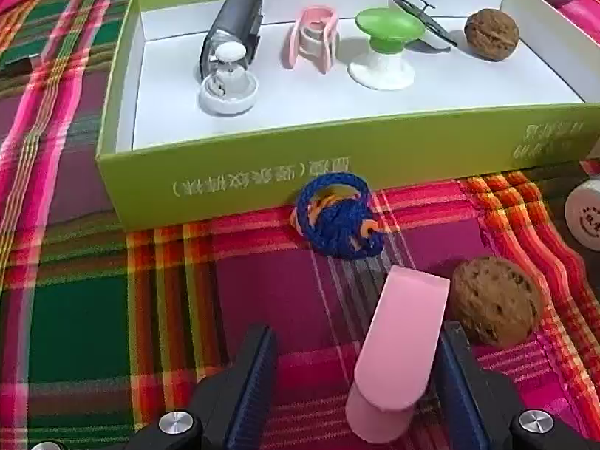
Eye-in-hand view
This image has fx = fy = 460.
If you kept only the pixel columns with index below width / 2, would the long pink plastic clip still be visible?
No
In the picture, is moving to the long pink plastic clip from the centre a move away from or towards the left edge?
Away from
